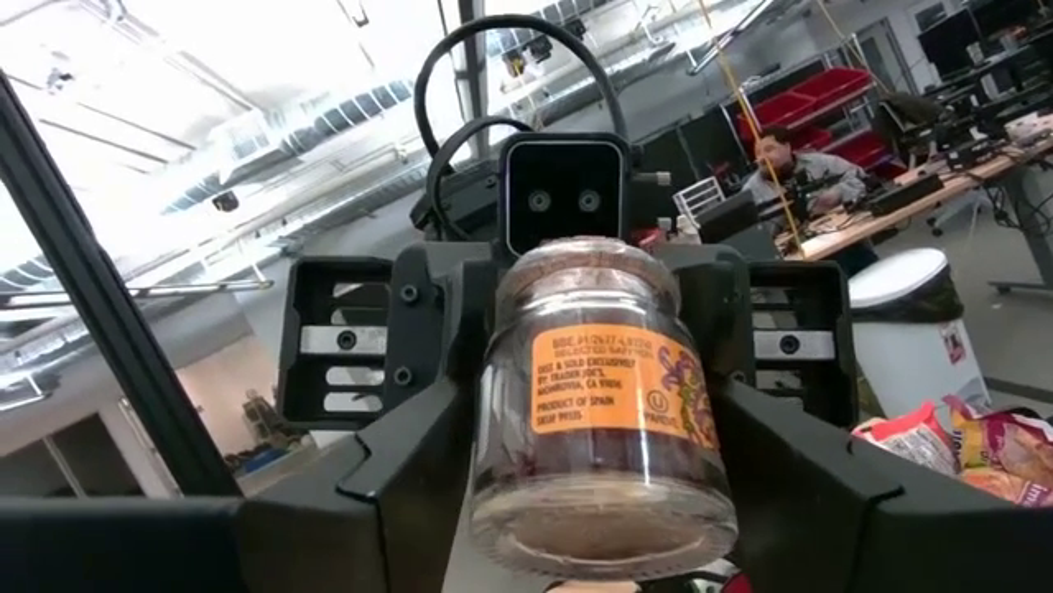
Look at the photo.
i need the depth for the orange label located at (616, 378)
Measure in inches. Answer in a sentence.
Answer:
From the lens, the orange label located at (616, 378) is about 3.0in away.
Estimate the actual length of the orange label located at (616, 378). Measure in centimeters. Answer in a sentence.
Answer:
The physical length of the orange label located at (616, 378) comes to roughly 2.8cm.
